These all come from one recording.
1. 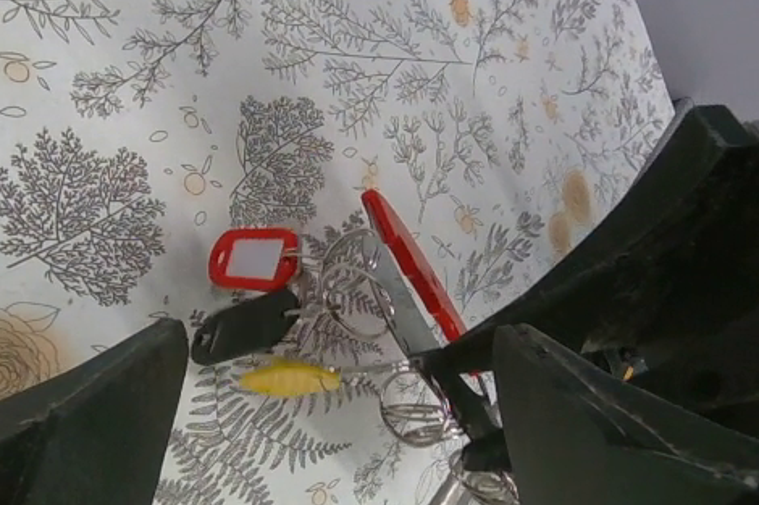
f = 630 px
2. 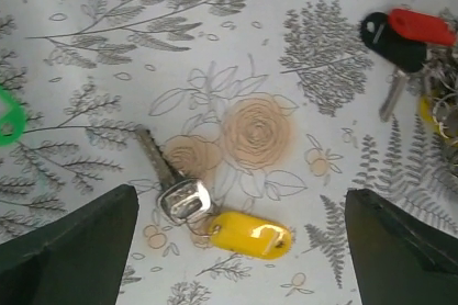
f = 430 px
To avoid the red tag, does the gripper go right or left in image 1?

Right.

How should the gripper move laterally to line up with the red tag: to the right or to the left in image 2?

Right.

